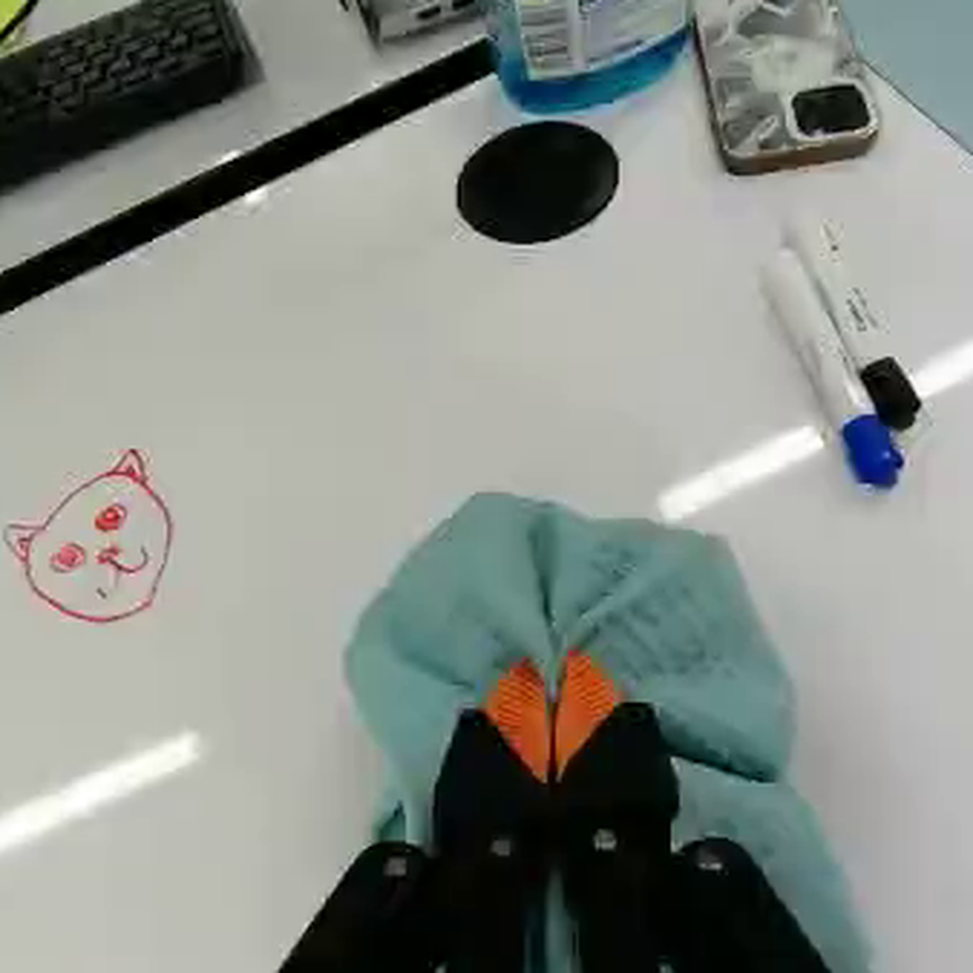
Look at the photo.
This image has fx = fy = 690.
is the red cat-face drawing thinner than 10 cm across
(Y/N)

Y

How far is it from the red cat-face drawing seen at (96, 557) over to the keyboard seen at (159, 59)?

32.7 cm

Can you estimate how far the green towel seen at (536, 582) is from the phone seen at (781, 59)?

36.3 cm

